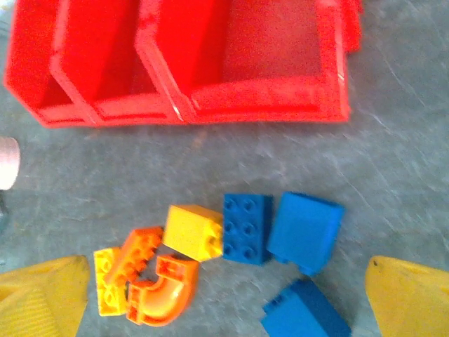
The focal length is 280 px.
**Question:** Which is horizontally closer to the image's left edge, the studded blue brick at <248, 228> or the orange curve?
**Answer:** the orange curve

**Question:** If the orange curve were knocked directly away from the studded blue brick at <248, 228>, would it slide toward the left or right edge of the picture?
**Answer:** left

**Question:** Using the usual image convention with the origin at the top-left corner, which has a smaller row index: the studded blue brick at <248, 228> or the orange curve?
**Answer:** the studded blue brick

